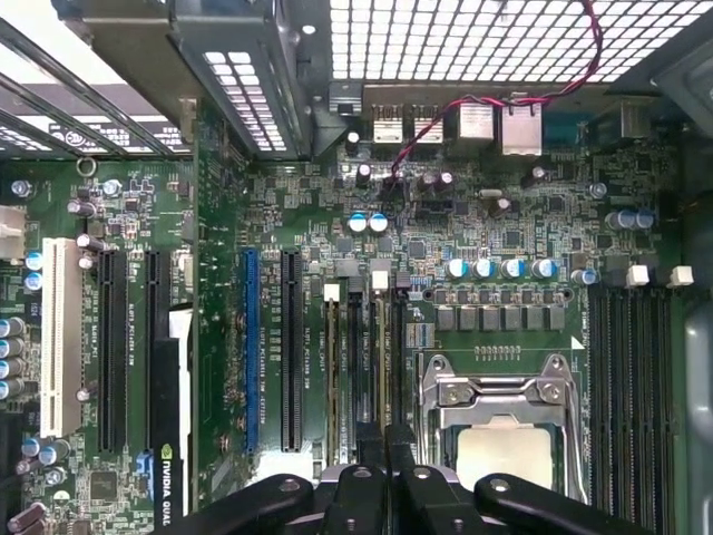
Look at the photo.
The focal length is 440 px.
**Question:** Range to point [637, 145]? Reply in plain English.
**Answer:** It's about 212 millimetres away.

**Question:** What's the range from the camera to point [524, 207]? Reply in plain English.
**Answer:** 209 millimetres from the camera.

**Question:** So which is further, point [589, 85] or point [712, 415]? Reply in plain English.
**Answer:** Point [712, 415] is the farther one.

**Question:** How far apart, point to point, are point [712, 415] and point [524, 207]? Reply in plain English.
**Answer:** It comes to 128 millimetres.

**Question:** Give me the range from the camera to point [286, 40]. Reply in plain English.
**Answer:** Approximately 121 millimetres.

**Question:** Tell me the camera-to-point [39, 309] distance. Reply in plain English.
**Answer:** Roughly 197 millimetres.

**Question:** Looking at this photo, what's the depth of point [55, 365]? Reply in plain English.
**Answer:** 189 millimetres or so.

